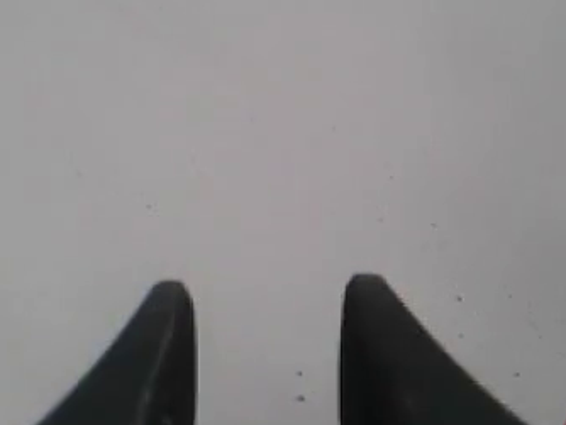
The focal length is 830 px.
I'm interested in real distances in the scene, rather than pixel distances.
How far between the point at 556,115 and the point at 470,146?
48 millimetres

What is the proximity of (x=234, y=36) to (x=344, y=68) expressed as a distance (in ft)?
0.21

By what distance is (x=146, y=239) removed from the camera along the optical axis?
515 millimetres

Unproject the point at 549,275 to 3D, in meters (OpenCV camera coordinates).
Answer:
(0.147, 0.034, 0.474)

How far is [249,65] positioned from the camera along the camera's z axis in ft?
1.54

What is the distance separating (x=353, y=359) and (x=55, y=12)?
1.397 feet

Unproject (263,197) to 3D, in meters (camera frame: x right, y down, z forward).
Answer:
(-0.011, -0.009, 0.493)

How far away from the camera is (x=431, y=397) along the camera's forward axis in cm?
8.7

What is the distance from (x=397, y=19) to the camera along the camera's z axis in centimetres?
44.8

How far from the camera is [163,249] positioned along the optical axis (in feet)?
1.69

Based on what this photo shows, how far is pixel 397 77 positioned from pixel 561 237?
12.5 cm

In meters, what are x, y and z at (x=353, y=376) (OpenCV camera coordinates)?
(0.009, 0.020, 0.108)

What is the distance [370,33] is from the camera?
0.45 m

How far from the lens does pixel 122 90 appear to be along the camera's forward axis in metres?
0.49

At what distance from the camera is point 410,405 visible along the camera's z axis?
0.09 meters

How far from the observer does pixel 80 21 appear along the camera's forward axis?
1.582ft

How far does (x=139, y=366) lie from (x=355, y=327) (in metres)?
0.03

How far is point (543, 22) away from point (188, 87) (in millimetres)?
199
